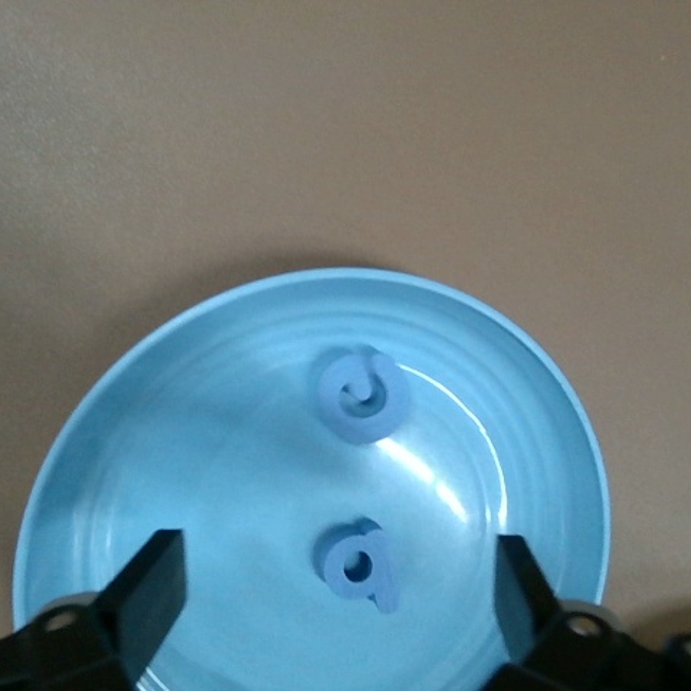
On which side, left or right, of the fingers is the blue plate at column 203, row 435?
left
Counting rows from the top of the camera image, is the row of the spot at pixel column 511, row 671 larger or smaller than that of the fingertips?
larger
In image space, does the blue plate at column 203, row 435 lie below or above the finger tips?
above
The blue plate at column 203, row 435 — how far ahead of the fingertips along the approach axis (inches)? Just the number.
1.0
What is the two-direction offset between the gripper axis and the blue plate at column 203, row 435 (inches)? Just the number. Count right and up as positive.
(-1.9, 1.3)
